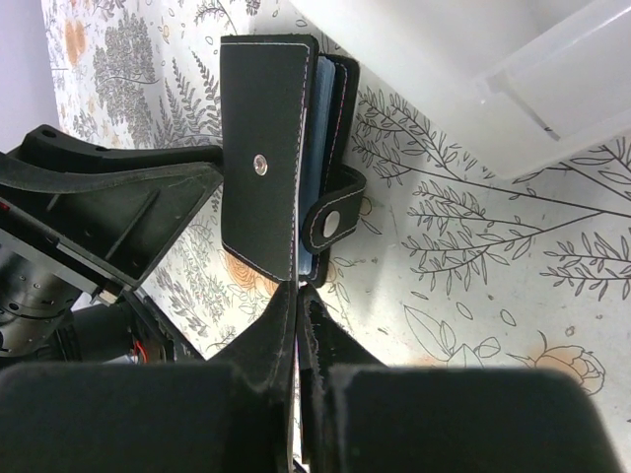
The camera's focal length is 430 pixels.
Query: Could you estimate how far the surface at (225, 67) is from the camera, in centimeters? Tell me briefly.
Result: The distance between the lens and the surface at (225, 67) is 19.0 cm.
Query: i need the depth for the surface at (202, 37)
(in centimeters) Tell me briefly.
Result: The surface at (202, 37) lies at roughly 24.6 cm from the camera.
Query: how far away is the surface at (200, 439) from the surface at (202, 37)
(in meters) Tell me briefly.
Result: From the surface at (202, 37) to the surface at (200, 439) it is 0.259 m.
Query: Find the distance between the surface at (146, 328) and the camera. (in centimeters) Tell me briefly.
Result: The surface at (146, 328) has a depth from the camera of 41.3 cm.
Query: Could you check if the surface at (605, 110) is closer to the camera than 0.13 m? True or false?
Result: true
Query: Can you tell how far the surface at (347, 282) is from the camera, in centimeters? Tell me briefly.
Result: The distance between the lens and the surface at (347, 282) is 19.5 cm.
